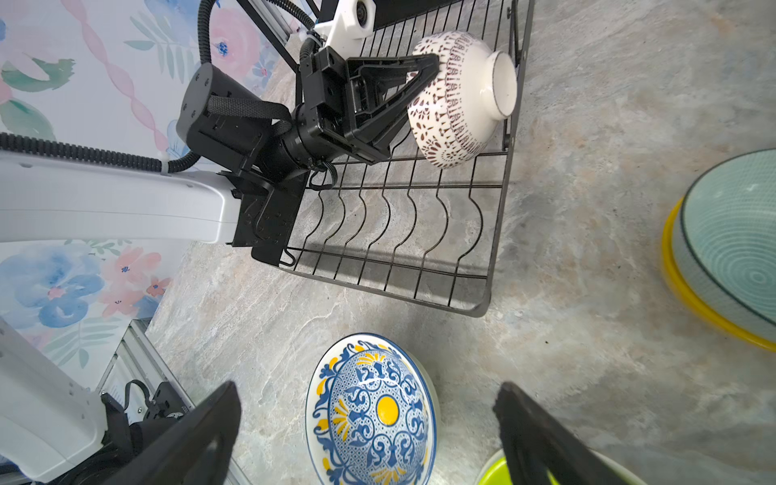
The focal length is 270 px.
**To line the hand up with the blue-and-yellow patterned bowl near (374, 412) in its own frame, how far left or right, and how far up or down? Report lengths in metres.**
It's 0.002 metres to the right and 0.167 metres down.

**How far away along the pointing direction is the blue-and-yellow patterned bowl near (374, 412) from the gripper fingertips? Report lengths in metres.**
That'd be 0.105 metres.

